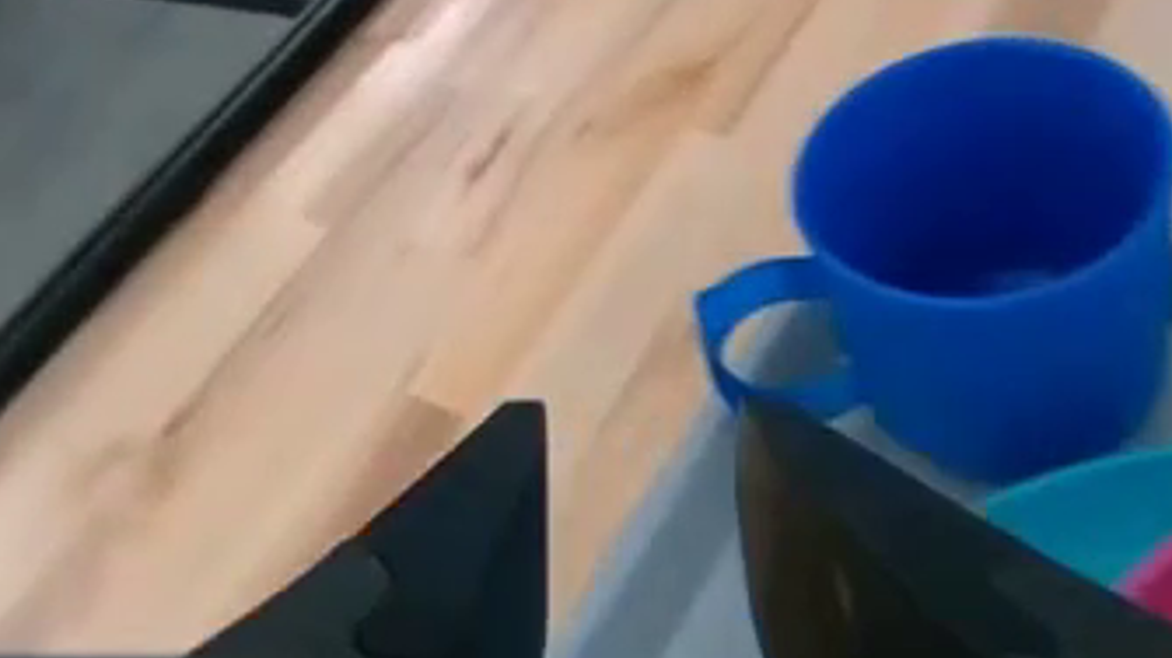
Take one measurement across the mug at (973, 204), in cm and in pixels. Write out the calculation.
Real size ≈ 10.6 cm
Endpoints: (897, 438), (1028, 39)
Size in pixels = √((1028 − 897)² + (438 − 39)²) = 420 px
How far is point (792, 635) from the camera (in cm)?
8.8
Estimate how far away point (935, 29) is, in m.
0.443
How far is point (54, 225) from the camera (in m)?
2.338
